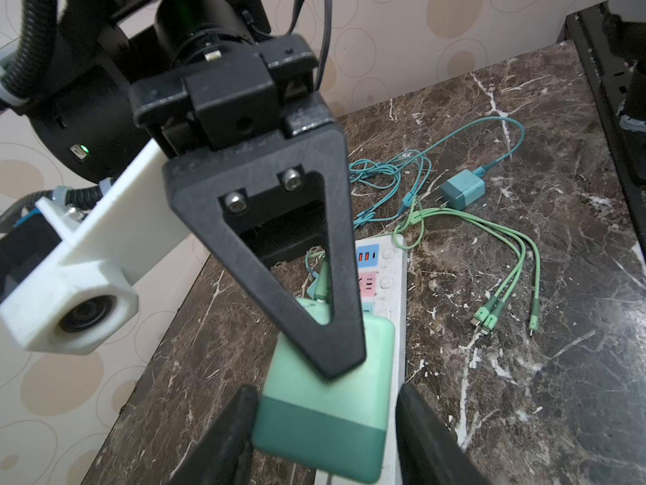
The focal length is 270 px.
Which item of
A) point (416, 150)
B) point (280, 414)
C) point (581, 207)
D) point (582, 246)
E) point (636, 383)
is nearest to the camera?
point (280, 414)

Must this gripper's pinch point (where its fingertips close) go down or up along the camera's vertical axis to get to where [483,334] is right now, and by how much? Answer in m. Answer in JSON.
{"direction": "down", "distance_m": 0.041}

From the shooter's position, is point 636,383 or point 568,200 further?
point 568,200

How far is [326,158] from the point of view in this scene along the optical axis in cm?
9.7

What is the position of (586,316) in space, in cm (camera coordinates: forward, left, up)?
(25.3, -24.9, -6.6)

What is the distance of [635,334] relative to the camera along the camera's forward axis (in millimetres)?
230

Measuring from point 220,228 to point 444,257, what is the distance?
0.330 meters

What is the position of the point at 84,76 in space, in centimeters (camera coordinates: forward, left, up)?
(14.0, 12.2, 7.9)

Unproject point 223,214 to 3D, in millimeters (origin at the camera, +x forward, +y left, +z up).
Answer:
(95, 35, 9)

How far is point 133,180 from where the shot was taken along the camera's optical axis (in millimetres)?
107

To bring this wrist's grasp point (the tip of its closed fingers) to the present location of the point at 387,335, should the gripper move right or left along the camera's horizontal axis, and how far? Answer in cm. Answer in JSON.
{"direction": "right", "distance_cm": 2.1}

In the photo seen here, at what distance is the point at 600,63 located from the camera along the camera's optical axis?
15.92 inches

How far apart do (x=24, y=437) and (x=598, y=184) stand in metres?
0.872

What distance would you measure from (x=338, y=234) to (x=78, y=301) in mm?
100

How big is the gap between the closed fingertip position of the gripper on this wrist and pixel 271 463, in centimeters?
30.3

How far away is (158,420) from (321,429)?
499 mm

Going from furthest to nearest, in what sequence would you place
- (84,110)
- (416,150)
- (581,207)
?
(416,150)
(581,207)
(84,110)

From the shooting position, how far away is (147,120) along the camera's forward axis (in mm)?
89

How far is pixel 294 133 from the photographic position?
0.100 metres

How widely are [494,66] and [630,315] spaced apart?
1.584 ft

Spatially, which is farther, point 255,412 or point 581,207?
point 581,207

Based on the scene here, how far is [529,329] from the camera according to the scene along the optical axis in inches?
10.54

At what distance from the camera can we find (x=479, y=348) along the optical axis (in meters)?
0.281

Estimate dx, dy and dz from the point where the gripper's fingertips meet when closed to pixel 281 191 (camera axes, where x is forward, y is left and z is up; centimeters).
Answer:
(0.5, 1.7, 6.8)

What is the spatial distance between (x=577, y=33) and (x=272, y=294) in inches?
27.30

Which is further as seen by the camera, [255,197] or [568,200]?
[568,200]

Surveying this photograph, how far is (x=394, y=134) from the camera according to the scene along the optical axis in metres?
0.560
